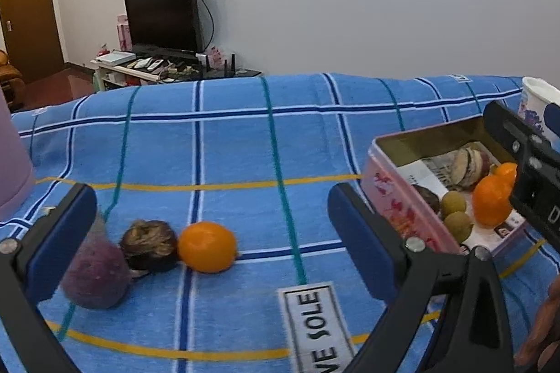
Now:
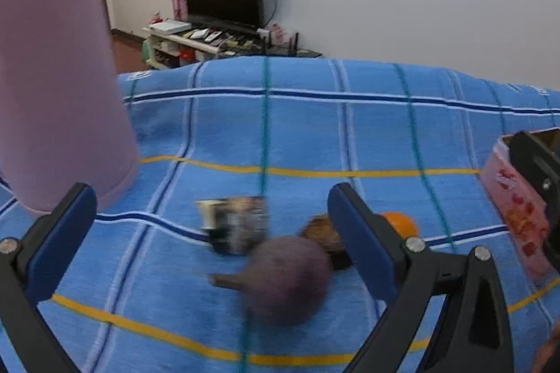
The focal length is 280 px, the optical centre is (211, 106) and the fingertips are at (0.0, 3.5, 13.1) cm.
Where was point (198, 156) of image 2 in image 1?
[73, 176]
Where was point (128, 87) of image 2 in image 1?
[31, 122]
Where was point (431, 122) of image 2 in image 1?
[297, 131]
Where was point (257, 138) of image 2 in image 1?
[116, 159]
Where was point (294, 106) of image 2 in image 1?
[150, 128]
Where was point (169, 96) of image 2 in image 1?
[57, 127]
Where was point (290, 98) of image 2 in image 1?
[148, 122]
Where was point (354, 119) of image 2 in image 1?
[207, 136]
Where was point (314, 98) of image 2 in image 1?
[169, 120]
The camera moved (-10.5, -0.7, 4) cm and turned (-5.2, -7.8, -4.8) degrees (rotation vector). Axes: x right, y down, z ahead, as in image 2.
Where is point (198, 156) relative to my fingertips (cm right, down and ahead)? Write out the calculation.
Same point in image 1: (73, 176)
Lens distortion: too large to triangulate
Estimated depth ≈ 26.0 cm
Right of the camera = (x - centre x) * depth / focal length = (198 - 211) * 26.0 / 280 = -1.2 cm
Down from the camera = (y - centre y) * depth / focal length = (156 - 106) * 26.0 / 280 = 4.6 cm
From the fingertips = (right, down, depth) - fingertips = (-1.2, 4.6, 26.0) - (0.0, 3.5, 13.1) = (-1.2, 1.1, 12.9) cm
Would the fingertips close on that exact spot? no
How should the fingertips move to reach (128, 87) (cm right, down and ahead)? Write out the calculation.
Same point in image 1: (31, 122)
Lens distortion: too large to triangulate
Estimated depth ≈ 32.8 cm
Right of the camera ≈ -10.1 cm
Down from the camera ≈ -2.2 cm
From the fingertips = (right, down, depth) - fingertips = (-10.1, -2.2, 32.8) - (0.0, 3.5, 13.1) = (-10.1, -5.7, 19.7) cm
Would the fingertips close on that exact spot? no
